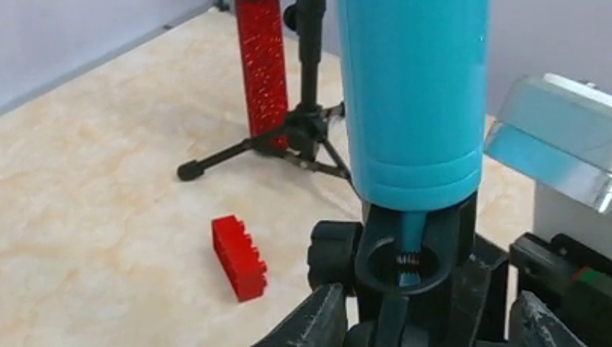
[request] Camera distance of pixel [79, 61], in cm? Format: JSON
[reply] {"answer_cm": 78.2}
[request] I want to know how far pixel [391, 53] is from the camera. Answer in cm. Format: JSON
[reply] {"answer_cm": 14.2}
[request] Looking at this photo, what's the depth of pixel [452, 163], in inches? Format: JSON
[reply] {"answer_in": 5.9}
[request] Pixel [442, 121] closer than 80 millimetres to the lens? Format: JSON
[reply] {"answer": false}
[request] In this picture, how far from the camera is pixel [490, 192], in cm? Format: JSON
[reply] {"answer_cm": 61.6}
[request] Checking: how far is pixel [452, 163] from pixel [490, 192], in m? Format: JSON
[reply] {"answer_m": 0.489}
